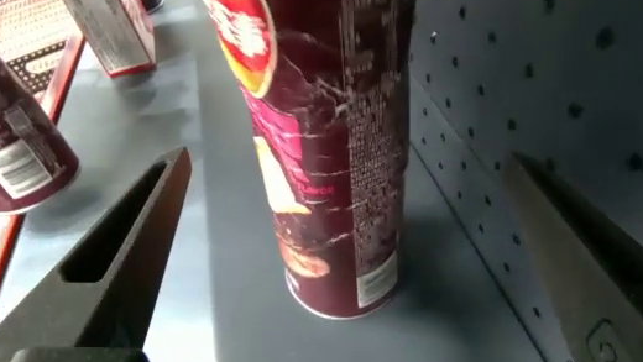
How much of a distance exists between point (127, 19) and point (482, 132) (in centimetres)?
34.6

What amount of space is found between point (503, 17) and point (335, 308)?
15.1 cm

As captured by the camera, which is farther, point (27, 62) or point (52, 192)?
point (27, 62)

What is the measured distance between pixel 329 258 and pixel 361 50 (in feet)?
0.309

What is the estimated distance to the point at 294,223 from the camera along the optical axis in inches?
6.31

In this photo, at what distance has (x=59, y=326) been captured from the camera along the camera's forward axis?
6.8cm

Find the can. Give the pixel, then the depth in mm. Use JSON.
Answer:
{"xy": [322, 137], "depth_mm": 125}

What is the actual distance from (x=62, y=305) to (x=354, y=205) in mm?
98

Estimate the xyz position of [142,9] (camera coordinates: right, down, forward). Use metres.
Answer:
(-0.210, -0.202, 0.468)

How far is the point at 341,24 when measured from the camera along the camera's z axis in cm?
9.9

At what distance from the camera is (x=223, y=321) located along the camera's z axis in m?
0.240

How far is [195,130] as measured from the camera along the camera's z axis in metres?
0.357

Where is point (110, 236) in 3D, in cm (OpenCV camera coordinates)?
(-4.7, 1.2, 9.0)

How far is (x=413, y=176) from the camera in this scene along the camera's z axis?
29.1cm

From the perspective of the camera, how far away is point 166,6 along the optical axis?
541mm

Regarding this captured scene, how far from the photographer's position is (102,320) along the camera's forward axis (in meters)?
0.072

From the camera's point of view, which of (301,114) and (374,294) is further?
(374,294)

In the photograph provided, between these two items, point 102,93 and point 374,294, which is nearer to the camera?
point 374,294
